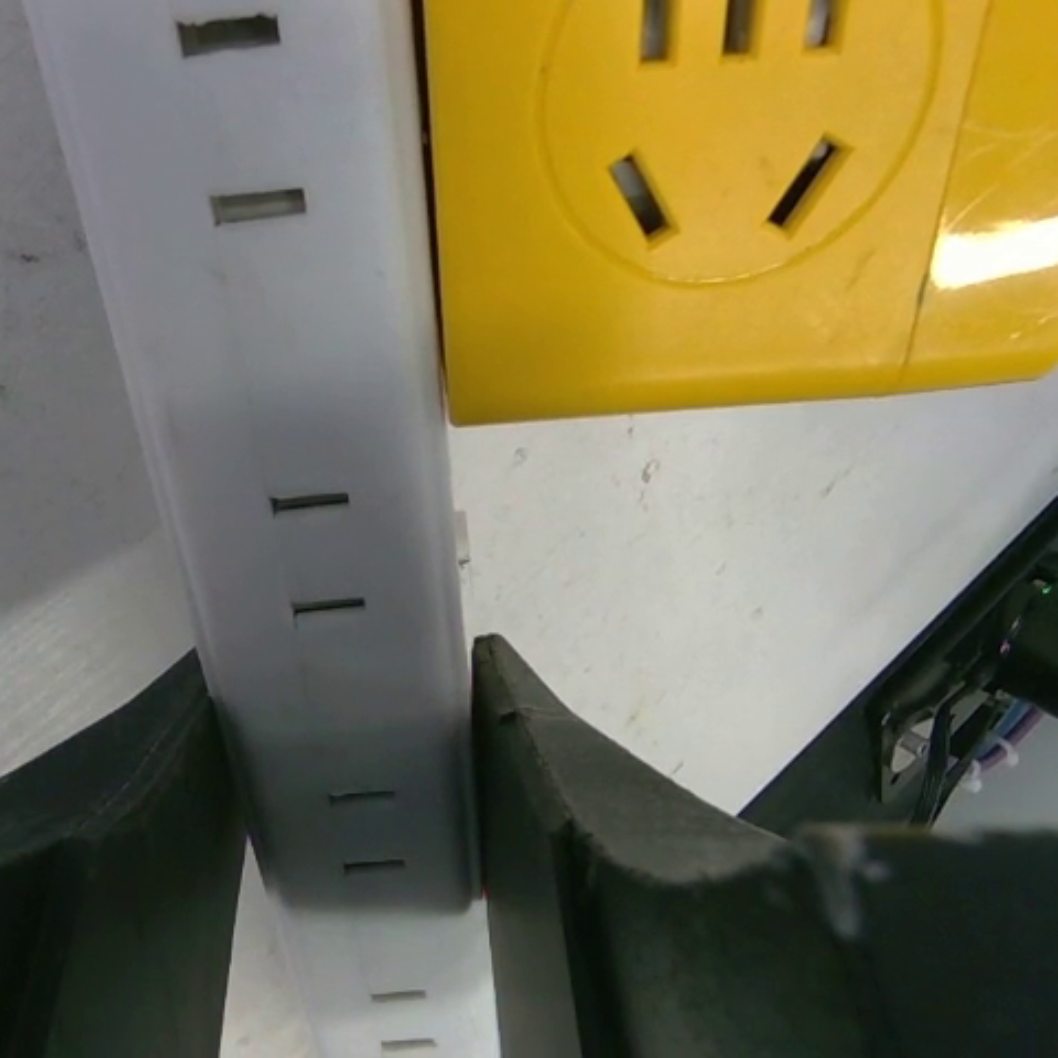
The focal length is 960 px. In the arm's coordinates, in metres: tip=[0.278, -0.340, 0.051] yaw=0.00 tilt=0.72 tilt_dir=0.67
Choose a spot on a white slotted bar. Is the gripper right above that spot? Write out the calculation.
White slotted bar: at (274, 303)
Going straight down, the gripper lands at: (245, 549)
Error right in the picture ~ -0.027 m (measured in the arm's xy plane; from this camera angle, the point appears right of the landing spot)
Error up in the picture ~ 0.063 m
Picture right, in the arm's axes = (cos(yaw), sin(yaw)) = (cos(0.00), sin(0.00)) = (1.000, 0.000)
Picture up, in the arm's axes = (-sin(yaw), cos(yaw)) = (0.000, 1.000)
Move = error right * picture right + error up * picture up = -0.027 * (1.000, 0.000) + 0.063 * (0.000, 1.000) = (-0.027, 0.063) m
Goal = tip + move = (0.278, -0.340) + (-0.027, 0.063) = (0.251, -0.277) m
Length of the move = sqrt((-0.027)**2 + 0.063**2) = 0.069 m
Lined up (within 0.02 m)? 0.069 >= 0.02, so no
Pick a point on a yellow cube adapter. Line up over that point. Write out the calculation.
Yellow cube adapter: at (774, 192)
Going straight down, the gripper lands at: (245, 549)
Error right in the picture ~ 0.009 m
Error up in the picture ~ 0.073 m
Picture right, in the arm's axes = (cos(yaw), sin(yaw)) = (cos(0.00), sin(0.00)) = (1.000, 0.000)
Picture up, in the arm's axes = (-sin(yaw), cos(yaw)) = (0.000, 1.000)
Move = error right * picture right + error up * picture up = 0.009 * (1.000, 0.000) + 0.073 * (0.000, 1.000) = (0.009, 0.073) m
Goal = tip + move = (0.278, -0.340) + (0.009, 0.073) = (0.287, -0.267) m
Length of the move = sqrt(0.009**2 + 0.073**2) = 0.074 m
Lined up already (within 0.02 m)? 0.074 >= 0.02, so no
